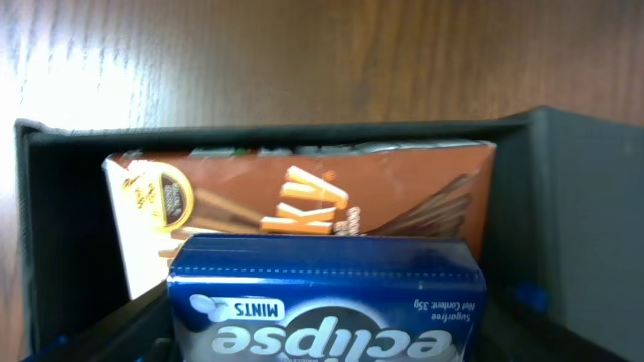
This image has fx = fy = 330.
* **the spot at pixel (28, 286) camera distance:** 104 millimeters
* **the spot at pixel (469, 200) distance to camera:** 138 millimeters
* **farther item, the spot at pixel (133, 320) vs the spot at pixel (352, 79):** the spot at pixel (352, 79)
